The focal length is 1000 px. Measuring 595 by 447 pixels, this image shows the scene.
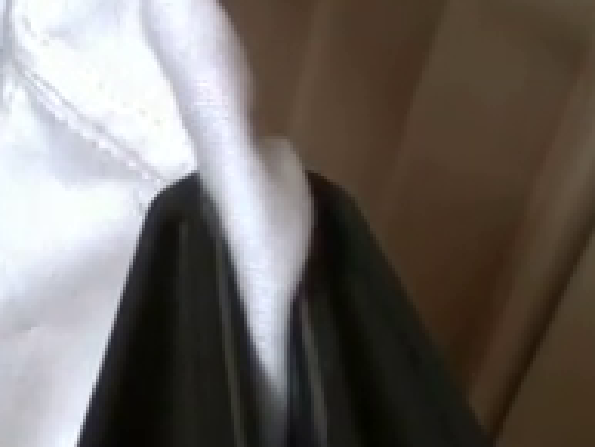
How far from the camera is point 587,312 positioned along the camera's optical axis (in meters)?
0.82

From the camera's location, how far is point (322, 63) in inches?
41.55

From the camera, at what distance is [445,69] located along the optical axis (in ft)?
2.97

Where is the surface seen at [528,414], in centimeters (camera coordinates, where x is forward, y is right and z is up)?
(87.8, 19.5, -16.3)

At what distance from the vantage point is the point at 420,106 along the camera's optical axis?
93.5 centimetres

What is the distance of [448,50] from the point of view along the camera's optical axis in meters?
0.90

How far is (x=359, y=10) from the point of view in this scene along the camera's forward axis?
0.99m

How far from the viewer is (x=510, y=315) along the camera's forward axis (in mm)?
879

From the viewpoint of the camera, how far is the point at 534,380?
0.86m

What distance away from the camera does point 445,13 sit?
2.924 feet
